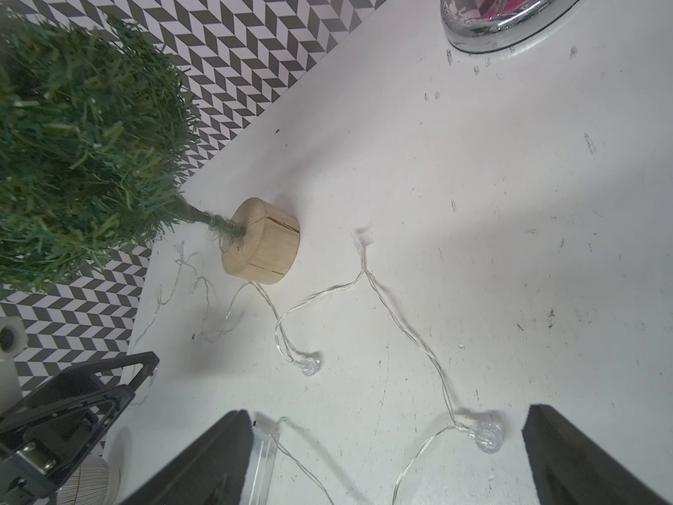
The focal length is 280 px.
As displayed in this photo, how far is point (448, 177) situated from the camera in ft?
0.800

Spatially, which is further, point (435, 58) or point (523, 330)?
point (435, 58)

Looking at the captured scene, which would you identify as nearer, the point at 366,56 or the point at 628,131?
the point at 628,131

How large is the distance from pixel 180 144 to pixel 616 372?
32.2 cm

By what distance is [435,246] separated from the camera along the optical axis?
0.232m

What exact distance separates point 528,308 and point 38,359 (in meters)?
0.868

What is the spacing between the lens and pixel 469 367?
0.188 m

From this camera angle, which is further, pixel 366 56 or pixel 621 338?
pixel 366 56

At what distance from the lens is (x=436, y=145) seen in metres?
0.262

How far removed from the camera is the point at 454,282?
0.698 ft

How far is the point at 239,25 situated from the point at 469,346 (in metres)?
0.529

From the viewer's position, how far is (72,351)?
0.658 meters

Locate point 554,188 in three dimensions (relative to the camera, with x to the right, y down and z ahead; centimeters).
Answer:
(15.3, -4.2, 18.7)

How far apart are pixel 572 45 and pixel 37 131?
36.8cm

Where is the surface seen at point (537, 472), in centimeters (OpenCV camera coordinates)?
(5.3, 5.4, 6.9)

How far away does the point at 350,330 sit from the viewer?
26.3 cm

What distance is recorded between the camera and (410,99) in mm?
304

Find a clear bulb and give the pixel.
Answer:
(487,438)
